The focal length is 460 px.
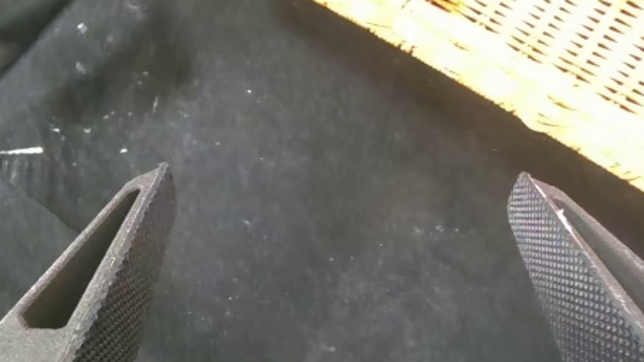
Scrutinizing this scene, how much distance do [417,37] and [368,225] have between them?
0.110 m

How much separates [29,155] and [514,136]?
33.8 centimetres

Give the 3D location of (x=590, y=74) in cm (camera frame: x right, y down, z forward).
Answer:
(14.7, -5.8, 25.9)

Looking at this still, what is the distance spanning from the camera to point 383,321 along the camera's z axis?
27.2 centimetres

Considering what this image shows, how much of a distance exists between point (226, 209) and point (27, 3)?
158mm

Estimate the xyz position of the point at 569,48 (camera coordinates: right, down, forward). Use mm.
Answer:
(137, -72, 262)

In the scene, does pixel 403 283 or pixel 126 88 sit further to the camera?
pixel 126 88

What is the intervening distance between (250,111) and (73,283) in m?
0.224

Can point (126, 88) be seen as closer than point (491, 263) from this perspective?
No

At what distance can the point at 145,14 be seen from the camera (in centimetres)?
32.9

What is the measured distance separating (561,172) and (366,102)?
4.61 inches

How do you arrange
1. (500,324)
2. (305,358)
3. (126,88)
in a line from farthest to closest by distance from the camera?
1. (126,88)
2. (305,358)
3. (500,324)

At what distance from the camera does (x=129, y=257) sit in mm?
101

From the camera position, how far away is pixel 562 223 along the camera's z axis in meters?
0.103

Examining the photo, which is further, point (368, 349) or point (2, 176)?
point (2, 176)

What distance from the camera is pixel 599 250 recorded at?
0.098 m

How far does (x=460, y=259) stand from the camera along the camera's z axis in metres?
0.266

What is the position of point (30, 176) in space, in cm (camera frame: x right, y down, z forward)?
(-21.9, -0.3, 33.7)

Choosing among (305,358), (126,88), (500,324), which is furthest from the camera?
(126,88)

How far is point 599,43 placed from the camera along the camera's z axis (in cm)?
26.0

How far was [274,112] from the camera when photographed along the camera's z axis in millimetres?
301

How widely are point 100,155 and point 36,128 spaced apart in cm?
6.1

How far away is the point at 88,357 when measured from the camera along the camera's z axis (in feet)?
0.256
